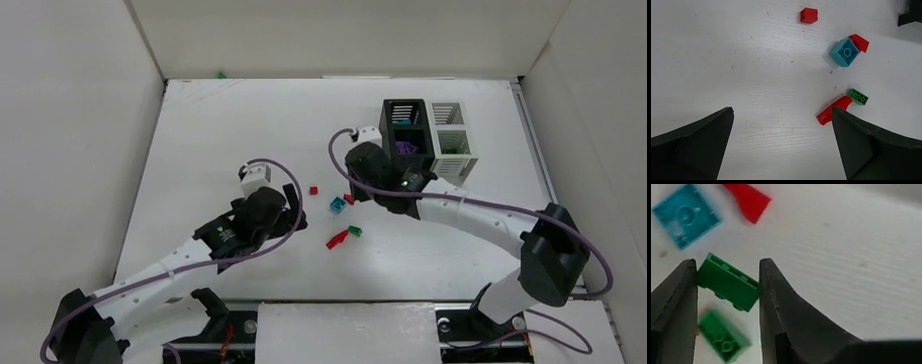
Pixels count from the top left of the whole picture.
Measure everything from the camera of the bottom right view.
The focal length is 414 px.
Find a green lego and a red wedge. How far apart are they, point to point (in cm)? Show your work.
Green lego: pixel (729, 282), depth ≈ 15.2 cm
Red wedge: pixel (747, 197), depth ≈ 25.2 cm
Gap in the image plane ≈ 3.6 cm
Depth gap = 25.2 - 15.2 = 10.0 cm
Straight-line distance = √(gap in the image plane² + depth gap²) = √(3.6² + 10.0²) = 10.6 cm
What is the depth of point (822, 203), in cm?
26.3
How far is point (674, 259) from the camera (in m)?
0.272
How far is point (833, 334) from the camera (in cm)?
8.1
